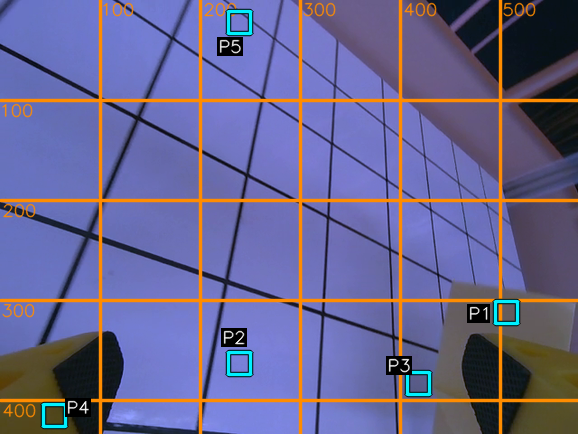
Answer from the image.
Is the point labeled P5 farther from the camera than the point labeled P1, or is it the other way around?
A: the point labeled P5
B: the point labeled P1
A

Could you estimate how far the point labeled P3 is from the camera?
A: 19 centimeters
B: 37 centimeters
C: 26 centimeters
B

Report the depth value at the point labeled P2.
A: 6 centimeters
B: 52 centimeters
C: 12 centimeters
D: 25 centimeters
D

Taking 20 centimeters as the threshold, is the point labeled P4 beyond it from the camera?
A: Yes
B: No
B

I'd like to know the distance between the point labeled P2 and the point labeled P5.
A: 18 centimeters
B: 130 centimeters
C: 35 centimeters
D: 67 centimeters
C

